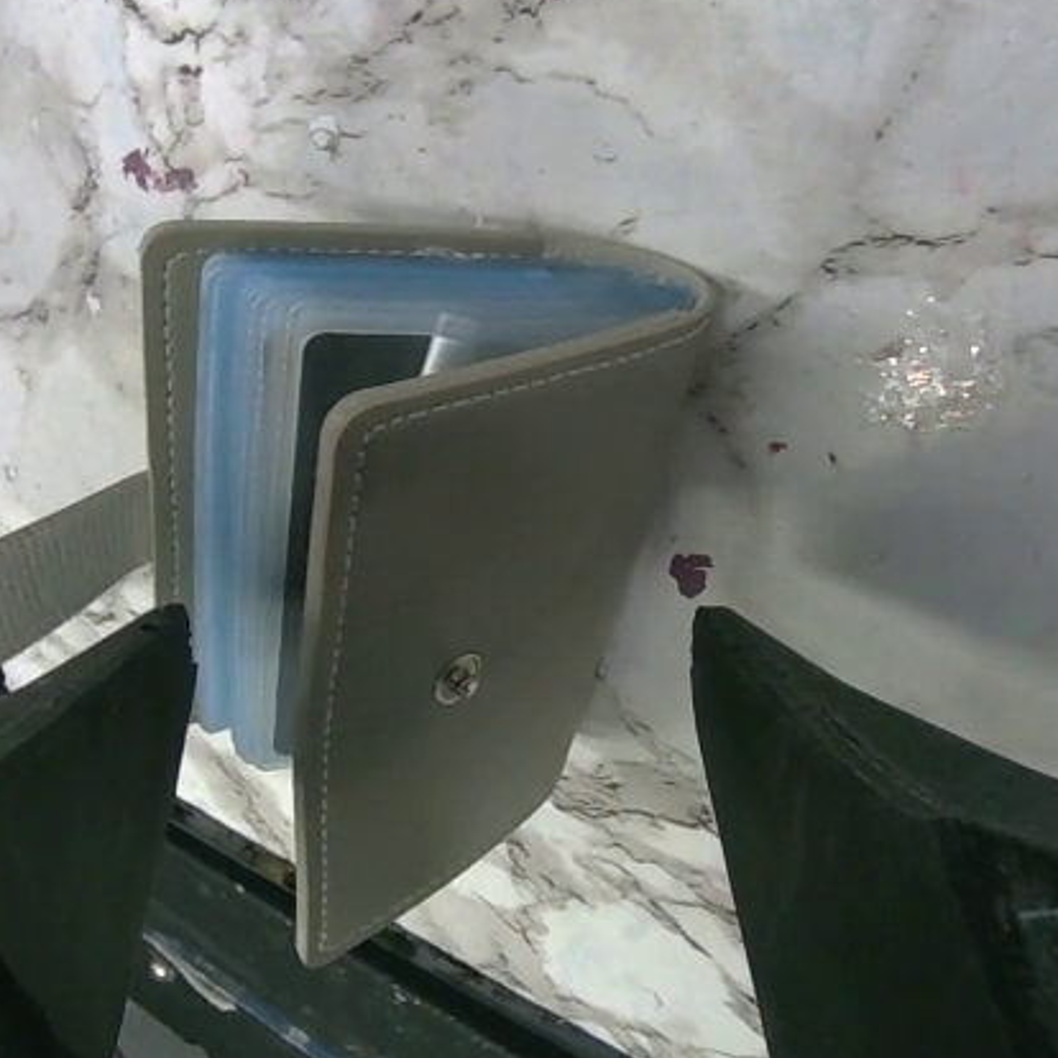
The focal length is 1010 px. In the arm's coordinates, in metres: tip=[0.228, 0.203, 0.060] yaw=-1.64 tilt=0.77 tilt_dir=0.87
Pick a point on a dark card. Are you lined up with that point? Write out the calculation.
Dark card: at (361, 359)
Where the gripper would land if lowered vertically: (439, 631)
Offset right in the image ≈ -0.006 m
Offset up in the image ≈ 0.043 m
Image right, in the arm's axes = (cos(yaw), sin(yaw)) = (cos(-1.64), sin(-1.64)) = (-0.069, -0.998)
Image up, in the arm's axes = (-sin(yaw), cos(yaw)) = (0.998, -0.069)
Move = offset right * image right + offset up * image up = -0.006 * (-0.069, -0.998) + 0.043 * (0.998, -0.069) = (0.043, 0.003) m
Goal = tip + move = (0.228, 0.203) + (0.043, 0.003) = (0.271, 0.206) m
Distance to move = sqrt(0.043^2 + 0.003^2) = 0.043 m
Lined up (within 0.02 m)? 0.043 >= 0.02, so no
